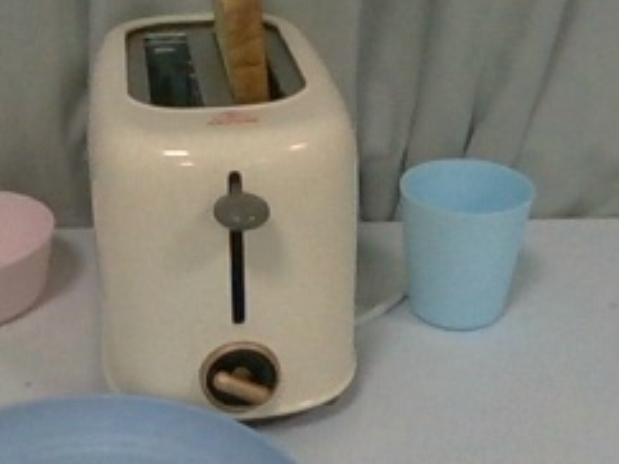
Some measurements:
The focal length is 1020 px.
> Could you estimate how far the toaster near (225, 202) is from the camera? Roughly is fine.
approx. 45 centimetres
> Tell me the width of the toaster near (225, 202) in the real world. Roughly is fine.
approx. 13 centimetres
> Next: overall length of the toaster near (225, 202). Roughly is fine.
approx. 18 centimetres
